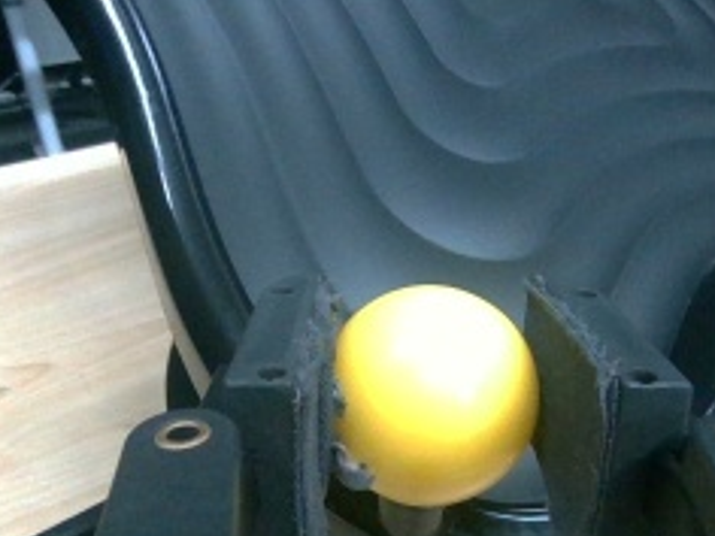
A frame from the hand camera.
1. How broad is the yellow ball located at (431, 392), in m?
~0.028 m
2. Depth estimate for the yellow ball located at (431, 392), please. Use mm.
~86 mm
